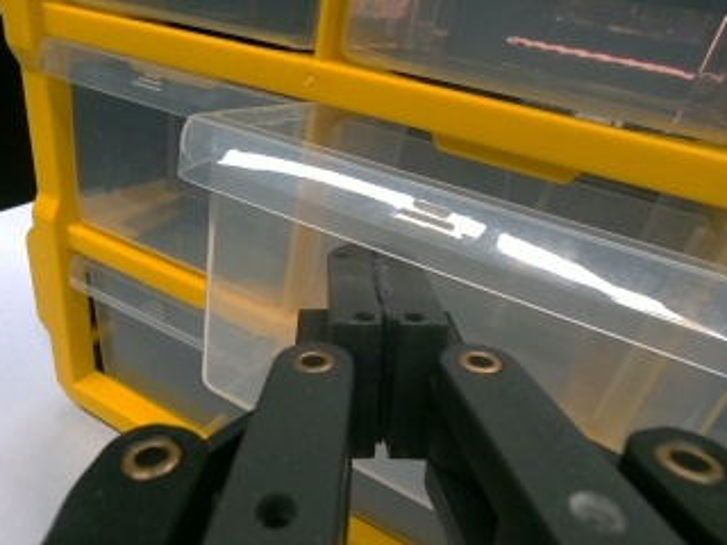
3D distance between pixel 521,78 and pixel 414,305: 8 centimeters
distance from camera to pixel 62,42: 18 centimeters
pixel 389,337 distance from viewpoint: 9 centimeters
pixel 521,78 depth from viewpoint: 13 centimeters
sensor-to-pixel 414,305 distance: 9 centimeters
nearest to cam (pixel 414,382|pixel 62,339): pixel 414,382
